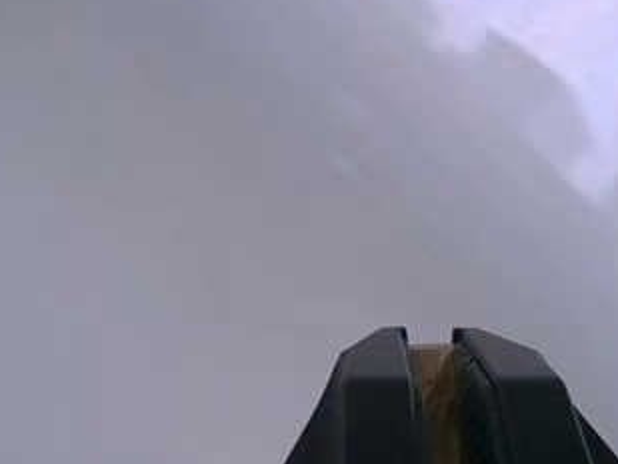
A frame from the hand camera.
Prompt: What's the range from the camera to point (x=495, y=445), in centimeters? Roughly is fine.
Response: Estimated at 7 centimeters.

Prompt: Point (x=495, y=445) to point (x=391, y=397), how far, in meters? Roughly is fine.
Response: About 0.01 meters, straight-line.

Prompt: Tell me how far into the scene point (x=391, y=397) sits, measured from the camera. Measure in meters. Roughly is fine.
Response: About 0.07 meters from the camera.

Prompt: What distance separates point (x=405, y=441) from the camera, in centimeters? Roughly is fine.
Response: 7 centimeters.

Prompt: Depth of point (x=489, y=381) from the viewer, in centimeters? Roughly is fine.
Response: 8 centimeters or so.

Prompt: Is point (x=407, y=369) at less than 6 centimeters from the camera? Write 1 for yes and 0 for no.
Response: 0

